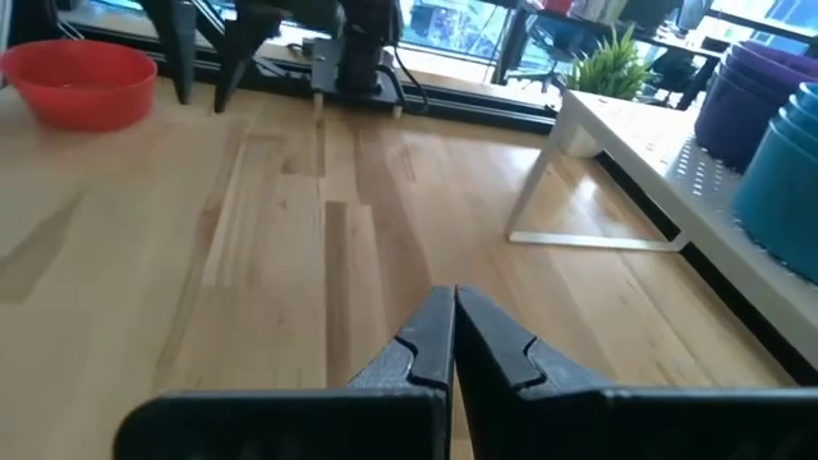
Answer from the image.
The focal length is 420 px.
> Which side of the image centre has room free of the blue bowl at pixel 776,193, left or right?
left
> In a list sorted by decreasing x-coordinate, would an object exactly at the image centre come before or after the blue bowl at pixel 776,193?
after
